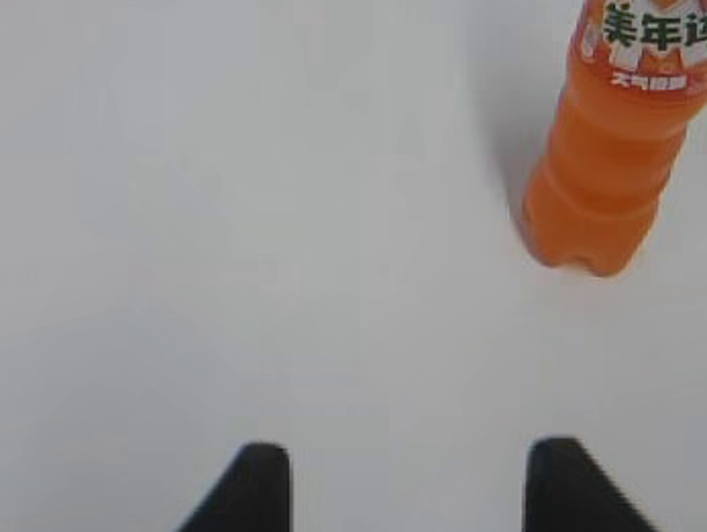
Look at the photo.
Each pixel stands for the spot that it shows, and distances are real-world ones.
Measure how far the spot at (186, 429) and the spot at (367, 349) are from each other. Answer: That's roughly 7.9 centimeters.
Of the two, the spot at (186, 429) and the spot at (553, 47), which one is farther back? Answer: The spot at (553, 47) is more distant.
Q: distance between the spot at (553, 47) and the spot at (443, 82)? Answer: Looks like 7.3 centimeters.
